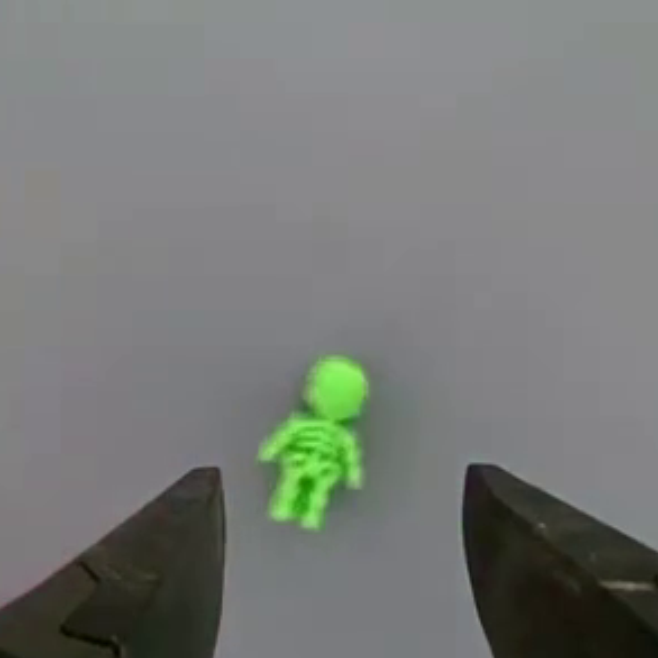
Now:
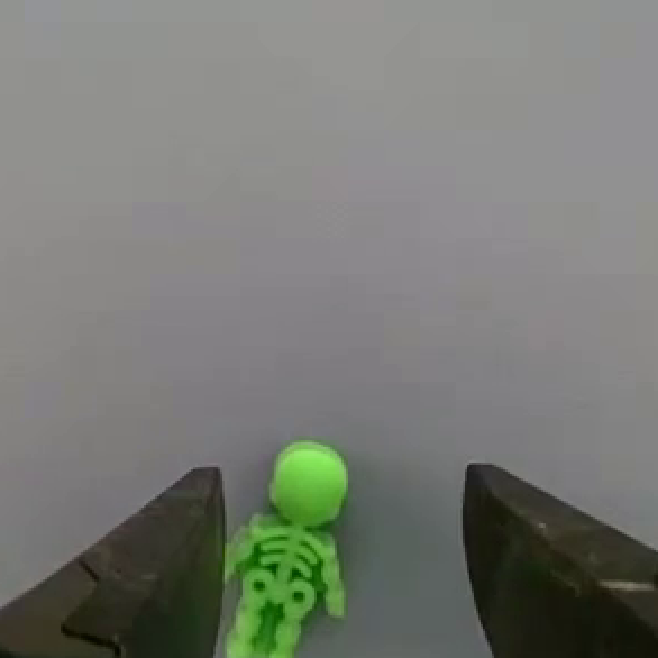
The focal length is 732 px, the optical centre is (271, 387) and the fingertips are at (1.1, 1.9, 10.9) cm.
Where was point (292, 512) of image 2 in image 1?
[323, 410]
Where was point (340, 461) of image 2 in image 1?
[363, 371]
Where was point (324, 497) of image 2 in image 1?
[349, 398]
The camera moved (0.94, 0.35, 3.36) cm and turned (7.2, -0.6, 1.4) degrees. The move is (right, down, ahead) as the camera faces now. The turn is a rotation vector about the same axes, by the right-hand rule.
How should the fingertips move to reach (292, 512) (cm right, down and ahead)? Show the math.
In image 1: (323, 410)
Lens distortion: small
Without the rotation = (323, 410) rotated by (-7.2, 0.6, -1.4) degrees = (333, 502)
Shift in x = 333 − 292 = 41 px
Pixels from centre = 333 − 271 = 62 px
Depth = (focal length × move right − pixels from centre × move ahead) ÷ shift = (732 × 0.94 − 62 × 3.36) ÷ 41 = (688.08 − 208.32) ÷ 41 = 479.76 ÷ 41 = 11.7 cm
Right of the camera = (x − centre x) × depth ÷ focal length = (292 − 271) × 11.7 ÷ 732 = 0.3 cm
Down from the camera = (y − centre y) × depth ÷ focal length = (512 − 387) × 11.7 ÷ 732 = 2.0 cm
Offset = (right, down, depth) − fingertips = (0.3, 2.0, 11.7) − (1.1, 1.9, 10.9) = (-0.8, 0.1, 0.8) cm
Would the fingertips close on that exact spot? maybe
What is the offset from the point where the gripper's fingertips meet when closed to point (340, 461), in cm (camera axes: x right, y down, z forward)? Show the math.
In image 1: (363, 371)
Lens distortion: small
Without the rotation = (363, 371) rotated by (-7.2, 0.6, -1.4) degrees = (372, 461)
Shift in x = 372 − 340 = 32 px
Pixels from centre = 372 − 271 = 101 px
Depth = (focal length × move right − pixels from centre × move ahead) ÷ shift = (732 × 0.94 − 101 × 3.36) ÷ 32 = (688.08 − 339.36) ÷ 32 = 348.72 ÷ 32 = 10.9 cm
Right of the camera = (x − centre x) × depth ÷ focal length = (340 − 271) × 10.9 ÷ 732 = 1.0 cm
Down from the camera = (y − centre y) × depth ÷ focal length = (461 − 387) × 10.9 ÷ 732 = 1.1 cm
Offset = (right, down, depth) − fingertips = (1.0, 1.1, 10.9) − (1.1, 1.9, 10.9) = (-0.1, -0.8, 0.0) cm
Would the fingertips close on that exact spot? yes
